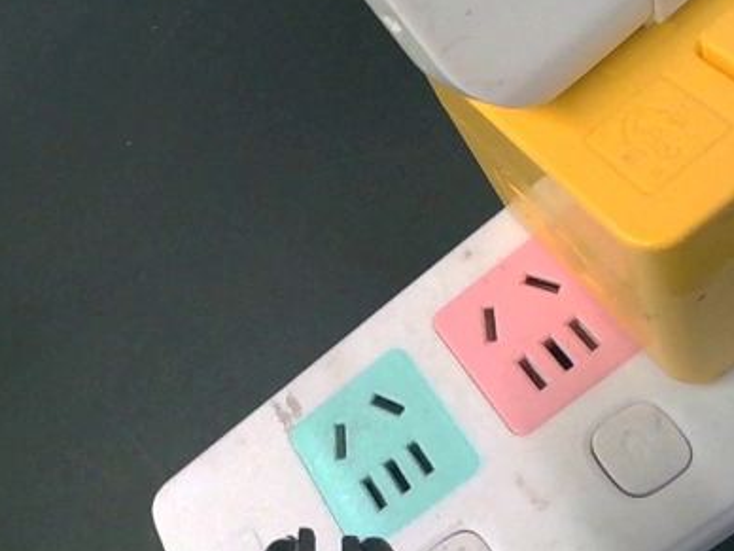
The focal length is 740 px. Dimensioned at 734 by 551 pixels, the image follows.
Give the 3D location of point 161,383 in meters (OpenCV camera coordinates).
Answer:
(-0.066, 0.034, 0.231)

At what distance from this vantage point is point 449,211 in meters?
0.210

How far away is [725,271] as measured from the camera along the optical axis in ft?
0.336

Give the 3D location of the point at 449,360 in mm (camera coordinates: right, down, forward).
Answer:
(18, 18, 161)

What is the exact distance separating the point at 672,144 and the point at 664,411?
0.064 meters

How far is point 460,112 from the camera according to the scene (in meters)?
0.124

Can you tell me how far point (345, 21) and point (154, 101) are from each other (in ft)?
0.270

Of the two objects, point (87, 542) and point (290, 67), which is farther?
point (290, 67)

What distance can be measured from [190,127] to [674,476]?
0.202m

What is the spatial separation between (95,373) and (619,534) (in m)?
0.177

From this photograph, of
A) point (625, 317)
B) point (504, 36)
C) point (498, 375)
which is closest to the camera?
point (504, 36)

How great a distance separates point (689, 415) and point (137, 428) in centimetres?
16.1

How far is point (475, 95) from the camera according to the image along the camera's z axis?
0.095 meters

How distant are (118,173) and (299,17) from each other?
0.089 metres

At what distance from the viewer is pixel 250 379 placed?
0.217 meters

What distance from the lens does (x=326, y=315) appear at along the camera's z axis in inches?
8.43

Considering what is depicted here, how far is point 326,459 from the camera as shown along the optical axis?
16.4 cm

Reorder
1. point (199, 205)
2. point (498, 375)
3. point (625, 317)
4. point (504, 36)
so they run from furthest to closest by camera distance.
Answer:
point (199, 205) > point (498, 375) > point (625, 317) > point (504, 36)

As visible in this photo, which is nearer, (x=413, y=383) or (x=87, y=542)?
(x=413, y=383)

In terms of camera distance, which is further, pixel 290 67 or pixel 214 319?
pixel 290 67

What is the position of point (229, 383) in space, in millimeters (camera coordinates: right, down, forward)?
(-41, 32, 220)

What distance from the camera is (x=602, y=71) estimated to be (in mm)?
101

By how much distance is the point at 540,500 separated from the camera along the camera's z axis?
14.3 centimetres
